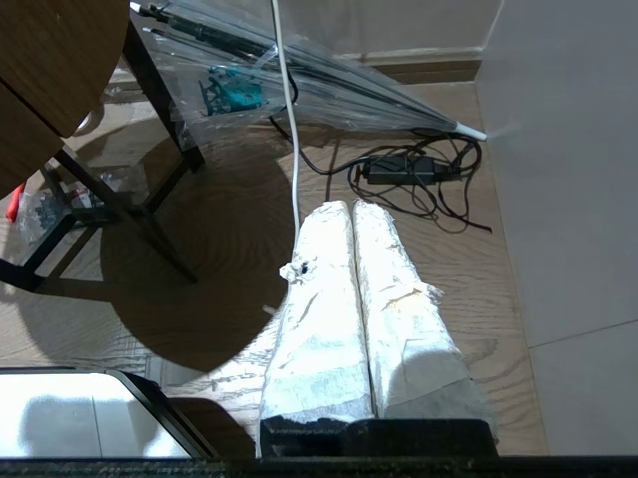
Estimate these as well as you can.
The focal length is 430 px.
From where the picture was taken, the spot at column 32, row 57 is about 26 cm away.
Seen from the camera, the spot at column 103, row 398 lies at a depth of 44 cm.
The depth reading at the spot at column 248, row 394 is 66 cm.
